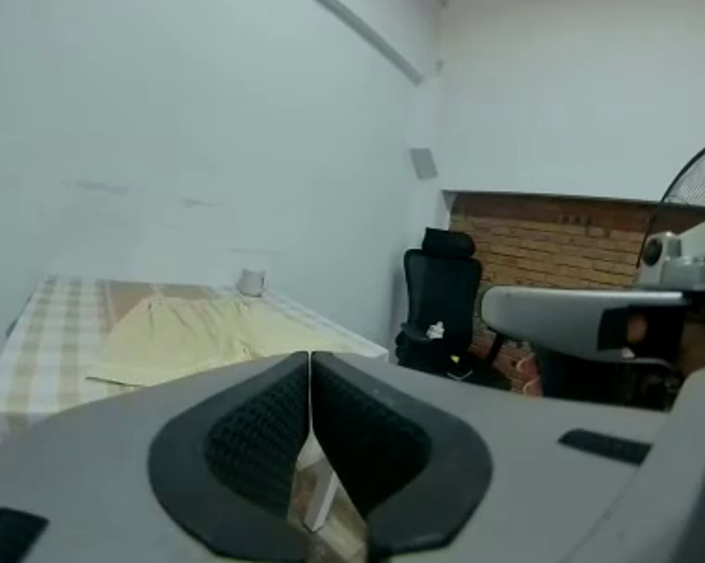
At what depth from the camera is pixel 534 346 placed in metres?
0.14

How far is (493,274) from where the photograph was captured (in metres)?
1.73

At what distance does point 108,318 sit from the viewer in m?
0.49

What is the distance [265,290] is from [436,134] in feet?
4.85

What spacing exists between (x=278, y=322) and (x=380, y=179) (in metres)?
1.07

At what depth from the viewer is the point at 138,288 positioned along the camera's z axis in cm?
69.4

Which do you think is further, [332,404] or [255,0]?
[255,0]

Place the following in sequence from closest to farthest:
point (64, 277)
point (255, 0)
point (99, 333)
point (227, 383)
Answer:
point (227, 383) < point (99, 333) < point (64, 277) < point (255, 0)

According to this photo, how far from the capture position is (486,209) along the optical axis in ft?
5.66

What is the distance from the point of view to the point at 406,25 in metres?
1.29

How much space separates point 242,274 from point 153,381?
1.953 ft

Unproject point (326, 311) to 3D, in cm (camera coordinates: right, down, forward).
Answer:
(-12.8, 15.2, 142.7)

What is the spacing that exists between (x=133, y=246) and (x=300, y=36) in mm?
1082

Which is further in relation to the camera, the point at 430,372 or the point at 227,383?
the point at 430,372

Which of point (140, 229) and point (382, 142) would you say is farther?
point (382, 142)

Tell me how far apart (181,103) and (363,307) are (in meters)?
1.36

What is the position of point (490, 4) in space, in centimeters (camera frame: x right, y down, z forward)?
(107.1, -182.0, 130.2)

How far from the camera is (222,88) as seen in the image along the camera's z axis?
29.21 inches

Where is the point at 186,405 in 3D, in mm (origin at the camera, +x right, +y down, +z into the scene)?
(-46, 38, 72)

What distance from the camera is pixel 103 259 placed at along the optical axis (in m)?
0.64

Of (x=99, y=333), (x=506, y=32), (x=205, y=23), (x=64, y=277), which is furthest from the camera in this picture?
(x=506, y=32)

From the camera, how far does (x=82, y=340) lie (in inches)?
15.01

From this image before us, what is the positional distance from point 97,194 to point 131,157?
5.99 inches
